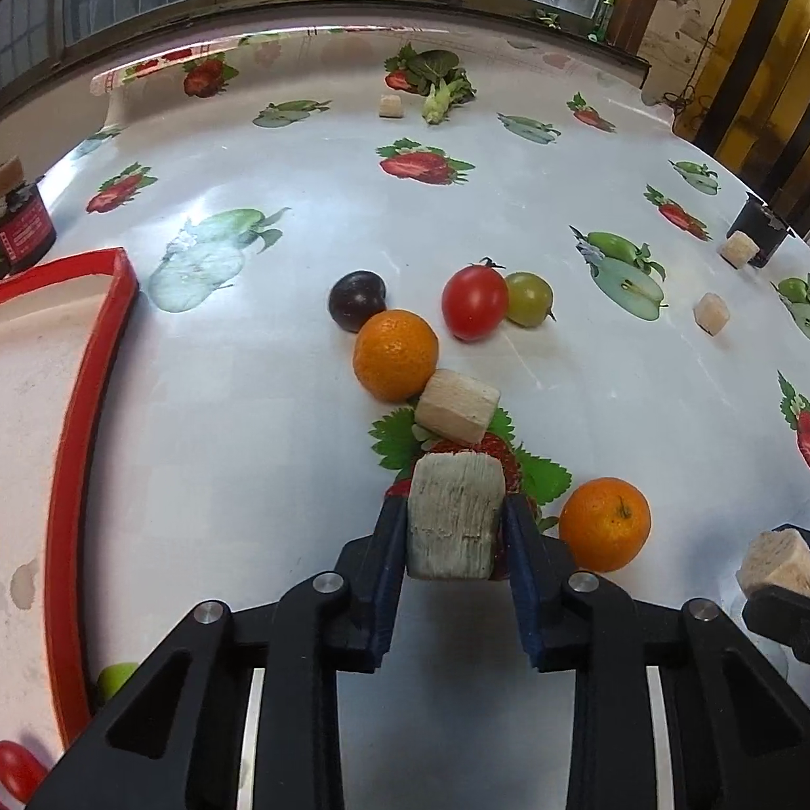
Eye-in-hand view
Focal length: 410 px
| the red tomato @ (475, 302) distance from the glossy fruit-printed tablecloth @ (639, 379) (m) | 0.10 |
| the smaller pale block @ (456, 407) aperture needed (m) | 0.03 |
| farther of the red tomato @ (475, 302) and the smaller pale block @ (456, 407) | red tomato |
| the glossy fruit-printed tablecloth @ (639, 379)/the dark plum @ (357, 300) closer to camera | dark plum |
